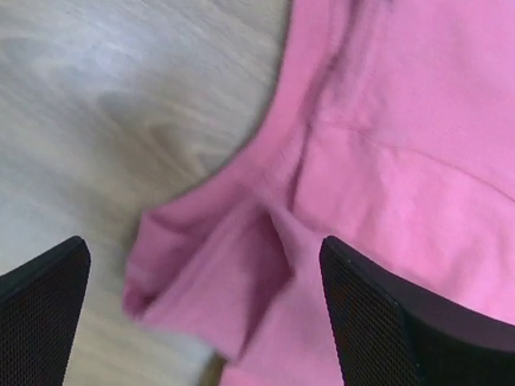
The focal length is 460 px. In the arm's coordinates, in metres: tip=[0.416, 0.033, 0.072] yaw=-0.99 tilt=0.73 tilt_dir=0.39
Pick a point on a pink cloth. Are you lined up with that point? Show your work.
Pink cloth: at (426, 136)
Going straight down, the gripper lands at: (184, 202)
Offset right in the picture ≈ 0.119 m
Offset up in the picture ≈ 0.027 m
Picture right, in the arm's axes = (cos(yaw), sin(yaw)) = (cos(-0.99), sin(-0.99)) = (0.549, -0.836)
Picture up, in the arm's axes = (-sin(yaw), cos(yaw)) = (0.836, 0.549)
Move = offset right × picture right + offset up × picture up = 0.119 × (0.549, -0.836) + 0.027 × (0.836, 0.549) = (0.088, -0.085) m
Target = tip + move = (0.416, 0.033) + (0.088, -0.085) = (0.504, -0.052) m
Distance to move = √(0.088² + (-0.085)²) = 0.122 m
Lined up (within 0.02 m)? 0.122 ≥ 0.02, so no
